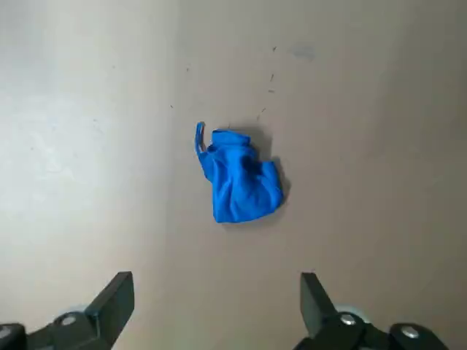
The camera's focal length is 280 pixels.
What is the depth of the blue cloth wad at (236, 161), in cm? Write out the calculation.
Actual span ≈ 14.2 cm
Edges: (227, 129), (253, 219)
Span in the image = √((253 - 227)² + (219 - 129)²) = 94 px
Depth = focal length · actual span / span in the image = 280 · 14.2 / 94 = 42.3 cm
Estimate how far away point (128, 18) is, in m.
0.375
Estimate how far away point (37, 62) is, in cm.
39.0
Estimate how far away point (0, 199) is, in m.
0.448
